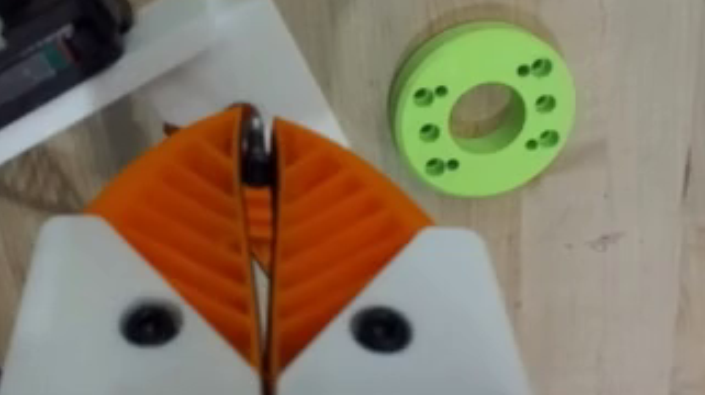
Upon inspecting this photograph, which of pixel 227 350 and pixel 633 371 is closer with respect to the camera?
pixel 227 350

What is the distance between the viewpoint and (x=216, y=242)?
0.464 feet

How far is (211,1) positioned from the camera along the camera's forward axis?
0.198 meters

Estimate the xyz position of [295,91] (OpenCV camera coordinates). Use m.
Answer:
(-0.015, -0.028, 0.207)

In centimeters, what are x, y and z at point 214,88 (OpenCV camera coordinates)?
(-3.5, -2.8, 20.1)

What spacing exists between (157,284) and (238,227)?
2.4 centimetres

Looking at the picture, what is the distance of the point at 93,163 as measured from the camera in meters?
0.389

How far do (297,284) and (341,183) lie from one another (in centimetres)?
3.0

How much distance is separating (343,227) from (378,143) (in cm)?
27.1

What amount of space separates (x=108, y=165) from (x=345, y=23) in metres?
0.137

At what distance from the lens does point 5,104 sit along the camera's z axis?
0.573 ft

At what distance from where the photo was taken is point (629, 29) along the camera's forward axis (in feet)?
1.347

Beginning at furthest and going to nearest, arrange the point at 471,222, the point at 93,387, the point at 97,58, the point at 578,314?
1. the point at 578,314
2. the point at 471,222
3. the point at 97,58
4. the point at 93,387

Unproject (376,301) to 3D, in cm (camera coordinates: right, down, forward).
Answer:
(0.3, 1.6, 12.8)

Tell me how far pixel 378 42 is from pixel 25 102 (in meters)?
0.235

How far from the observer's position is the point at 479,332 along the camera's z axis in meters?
0.125

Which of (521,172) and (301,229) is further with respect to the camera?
(521,172)

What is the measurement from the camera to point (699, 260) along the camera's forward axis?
1.608ft

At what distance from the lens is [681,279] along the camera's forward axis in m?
0.495

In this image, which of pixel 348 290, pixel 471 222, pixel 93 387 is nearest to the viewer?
pixel 93 387

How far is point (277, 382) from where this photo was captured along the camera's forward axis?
0.379ft

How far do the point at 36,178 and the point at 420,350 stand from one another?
316mm

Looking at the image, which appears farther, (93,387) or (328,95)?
(328,95)
